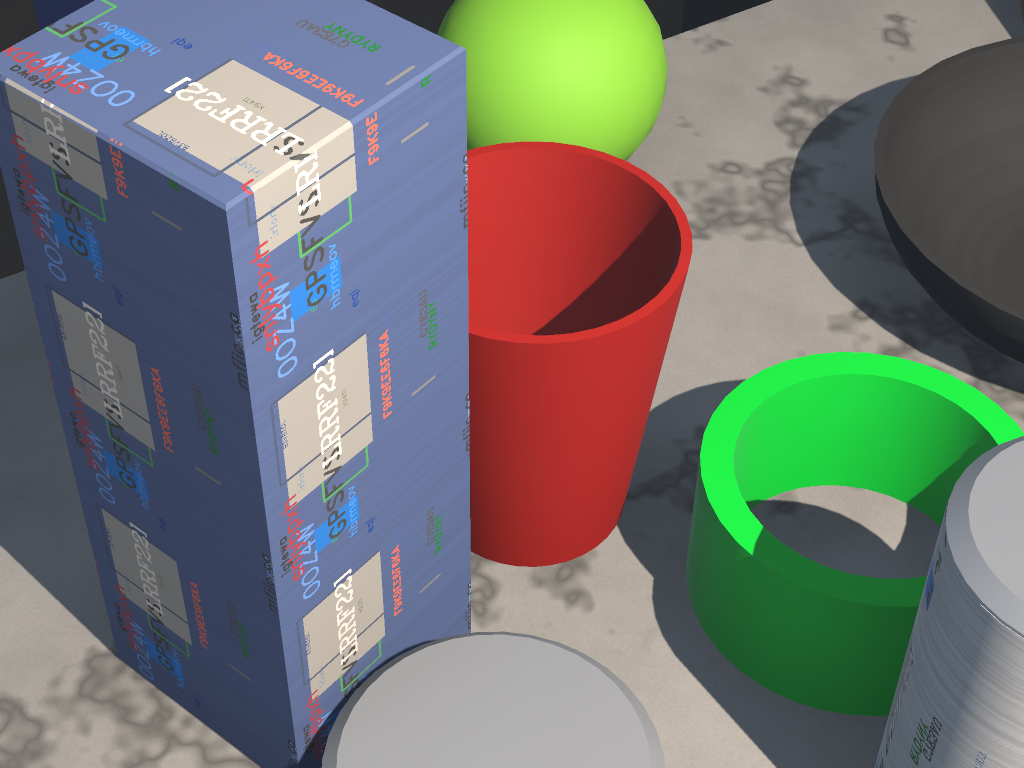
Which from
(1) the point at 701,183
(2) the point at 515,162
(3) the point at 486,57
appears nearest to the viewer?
(2) the point at 515,162

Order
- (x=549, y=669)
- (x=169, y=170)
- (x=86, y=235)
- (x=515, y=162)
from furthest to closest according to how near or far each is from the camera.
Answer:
1. (x=515, y=162)
2. (x=549, y=669)
3. (x=86, y=235)
4. (x=169, y=170)

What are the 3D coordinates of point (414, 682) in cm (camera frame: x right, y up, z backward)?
(-2.5, -7.6, -45.3)

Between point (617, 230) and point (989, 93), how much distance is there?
0.20 m

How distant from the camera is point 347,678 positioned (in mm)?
456

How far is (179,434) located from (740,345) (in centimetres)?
25.1

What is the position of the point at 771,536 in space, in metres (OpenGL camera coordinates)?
(0.069, -0.040, -0.471)

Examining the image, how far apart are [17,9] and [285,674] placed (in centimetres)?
59.6

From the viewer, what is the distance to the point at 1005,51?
0.64 m

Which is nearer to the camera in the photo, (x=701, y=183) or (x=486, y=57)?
(x=486, y=57)

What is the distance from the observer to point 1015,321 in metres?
0.54

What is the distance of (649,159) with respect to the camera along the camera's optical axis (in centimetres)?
66.5

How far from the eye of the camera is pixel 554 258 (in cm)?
52.3

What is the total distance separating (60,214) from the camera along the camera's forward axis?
14.65 inches

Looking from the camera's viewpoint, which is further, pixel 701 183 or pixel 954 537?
pixel 701 183

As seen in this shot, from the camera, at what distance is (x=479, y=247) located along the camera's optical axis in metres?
0.52

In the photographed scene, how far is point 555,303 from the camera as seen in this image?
1.747 feet

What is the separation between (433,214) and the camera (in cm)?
38.6

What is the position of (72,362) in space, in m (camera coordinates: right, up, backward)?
(-0.101, 0.005, -0.409)

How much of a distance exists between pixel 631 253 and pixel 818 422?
0.08 meters

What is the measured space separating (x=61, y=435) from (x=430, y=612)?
6.04 inches

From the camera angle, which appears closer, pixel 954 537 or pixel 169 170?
pixel 169 170

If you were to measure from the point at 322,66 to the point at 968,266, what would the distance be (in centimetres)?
32.3
